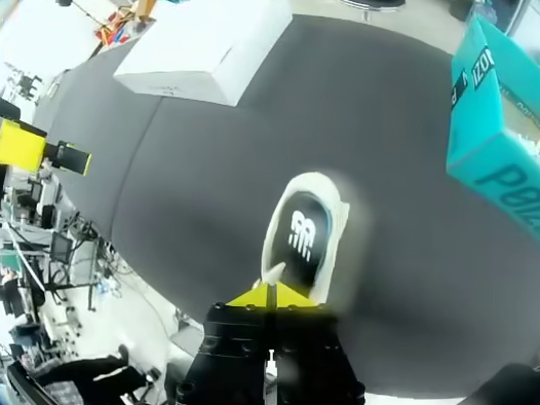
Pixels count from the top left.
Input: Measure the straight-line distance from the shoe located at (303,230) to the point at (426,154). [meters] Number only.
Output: 0.240
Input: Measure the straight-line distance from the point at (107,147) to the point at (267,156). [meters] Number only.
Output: 0.501
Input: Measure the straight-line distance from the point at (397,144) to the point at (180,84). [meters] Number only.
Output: 0.408
